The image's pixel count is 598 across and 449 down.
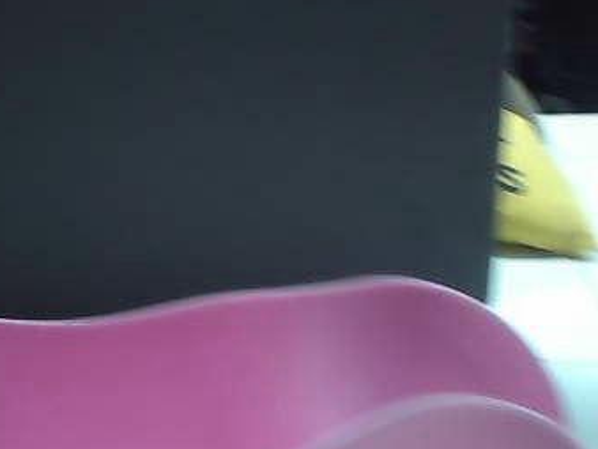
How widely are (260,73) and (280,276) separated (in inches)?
5.35

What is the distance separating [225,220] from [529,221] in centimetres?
32.7

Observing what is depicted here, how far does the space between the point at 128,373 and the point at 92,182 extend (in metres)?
0.317

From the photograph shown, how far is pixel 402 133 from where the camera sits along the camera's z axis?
19.86 inches

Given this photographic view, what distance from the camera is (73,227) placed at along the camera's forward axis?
1.793 ft

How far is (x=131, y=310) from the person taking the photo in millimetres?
566

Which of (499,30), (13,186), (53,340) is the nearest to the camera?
(53,340)

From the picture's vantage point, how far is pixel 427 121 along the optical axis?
501 millimetres

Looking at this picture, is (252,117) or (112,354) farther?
(252,117)

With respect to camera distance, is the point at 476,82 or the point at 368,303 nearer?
the point at 368,303

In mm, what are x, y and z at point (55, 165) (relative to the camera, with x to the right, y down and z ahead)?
(-161, -40, 530)

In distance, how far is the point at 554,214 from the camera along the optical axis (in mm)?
741

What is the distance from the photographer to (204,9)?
487 mm

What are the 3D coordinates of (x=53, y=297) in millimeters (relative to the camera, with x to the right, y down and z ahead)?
(-177, 53, 568)

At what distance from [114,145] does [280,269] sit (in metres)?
0.137

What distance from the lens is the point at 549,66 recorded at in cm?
303.4

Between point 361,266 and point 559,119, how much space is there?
774 millimetres

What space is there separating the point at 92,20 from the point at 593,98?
2864 millimetres

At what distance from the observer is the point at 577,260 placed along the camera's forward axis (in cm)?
73.6

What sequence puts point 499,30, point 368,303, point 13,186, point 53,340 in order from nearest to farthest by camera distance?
point 368,303 < point 53,340 < point 499,30 < point 13,186

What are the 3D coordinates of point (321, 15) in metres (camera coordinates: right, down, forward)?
(0.012, -0.121, 0.482)

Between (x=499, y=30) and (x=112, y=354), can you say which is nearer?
(x=112, y=354)

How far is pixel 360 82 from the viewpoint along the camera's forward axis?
0.495 meters
